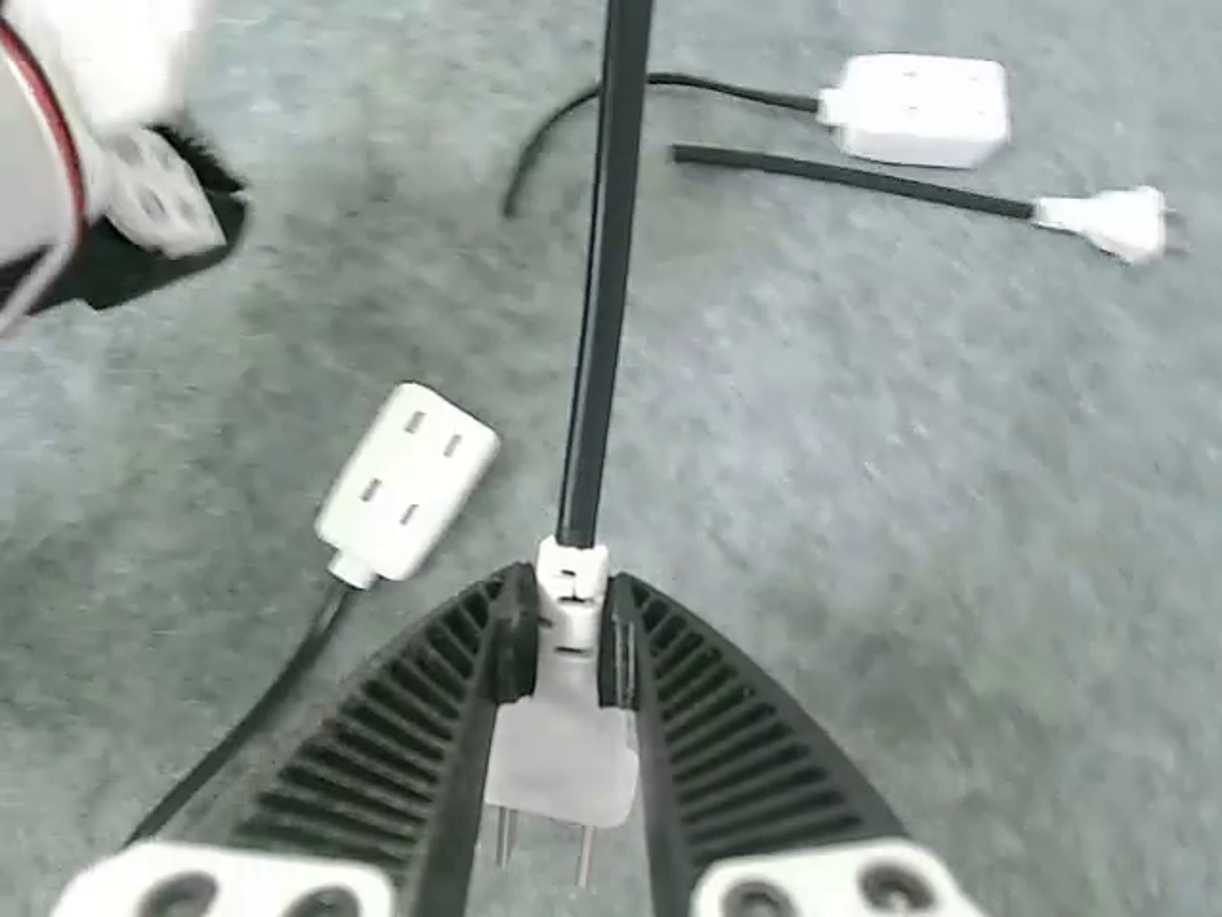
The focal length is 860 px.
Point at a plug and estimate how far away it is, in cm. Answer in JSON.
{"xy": [426, 453], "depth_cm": 23.3}
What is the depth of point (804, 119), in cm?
29.5
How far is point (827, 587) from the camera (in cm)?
26.6
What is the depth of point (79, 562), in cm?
23.7
